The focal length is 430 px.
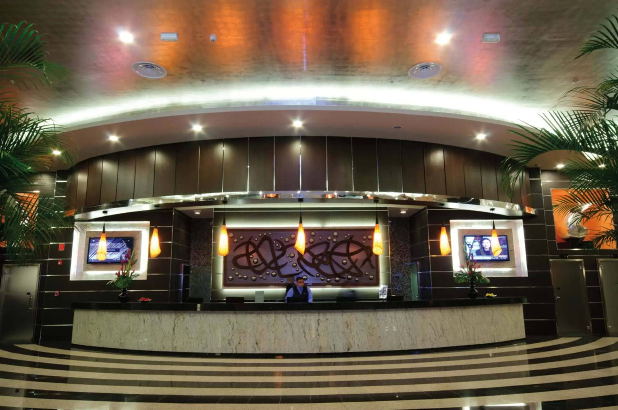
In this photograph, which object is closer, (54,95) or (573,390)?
(573,390)

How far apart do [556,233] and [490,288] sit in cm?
232

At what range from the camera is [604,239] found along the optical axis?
3.69 metres

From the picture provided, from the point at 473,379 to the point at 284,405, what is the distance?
2.45 meters

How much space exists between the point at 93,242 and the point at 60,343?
2382 mm

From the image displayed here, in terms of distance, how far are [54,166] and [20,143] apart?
7.41 meters

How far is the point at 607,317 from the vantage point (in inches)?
406

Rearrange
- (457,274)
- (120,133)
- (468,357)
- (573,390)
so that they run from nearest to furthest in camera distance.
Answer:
(573,390) < (468,357) < (120,133) < (457,274)

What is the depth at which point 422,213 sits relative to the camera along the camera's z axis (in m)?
10.3

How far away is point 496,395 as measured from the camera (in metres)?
4.43

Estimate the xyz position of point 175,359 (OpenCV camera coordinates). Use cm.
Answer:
(-212, 246, 682)

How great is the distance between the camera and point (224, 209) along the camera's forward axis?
1009 cm

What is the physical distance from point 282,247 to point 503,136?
5.24 metres

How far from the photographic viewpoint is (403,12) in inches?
202

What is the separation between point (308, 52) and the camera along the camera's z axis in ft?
19.6

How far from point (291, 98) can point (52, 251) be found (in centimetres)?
703

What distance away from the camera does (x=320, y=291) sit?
32.6 ft

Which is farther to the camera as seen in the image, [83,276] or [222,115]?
[83,276]

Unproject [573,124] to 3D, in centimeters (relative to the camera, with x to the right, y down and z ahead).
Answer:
(214, -65, 347)

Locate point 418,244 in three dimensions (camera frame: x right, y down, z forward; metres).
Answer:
(2.65, 0.95, 10.36)

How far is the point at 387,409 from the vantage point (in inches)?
158

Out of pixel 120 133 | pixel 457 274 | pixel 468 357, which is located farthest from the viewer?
pixel 457 274
